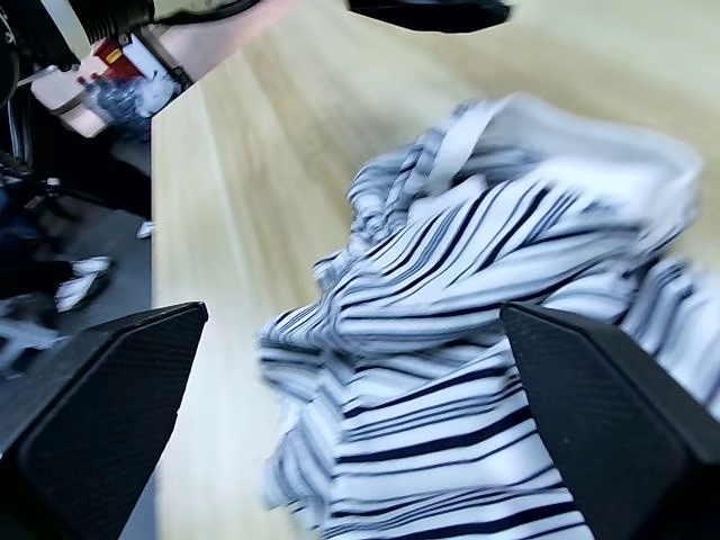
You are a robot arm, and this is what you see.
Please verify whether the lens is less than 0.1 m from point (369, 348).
nope
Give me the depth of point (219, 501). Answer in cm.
Approximately 19.2 cm.
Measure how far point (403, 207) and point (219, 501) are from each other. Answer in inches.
Just about 7.6 in.
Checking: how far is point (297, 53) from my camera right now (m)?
That's 0.438 m.
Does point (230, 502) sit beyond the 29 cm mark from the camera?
nope
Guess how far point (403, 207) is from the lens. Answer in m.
Somewhere near 0.190 m.
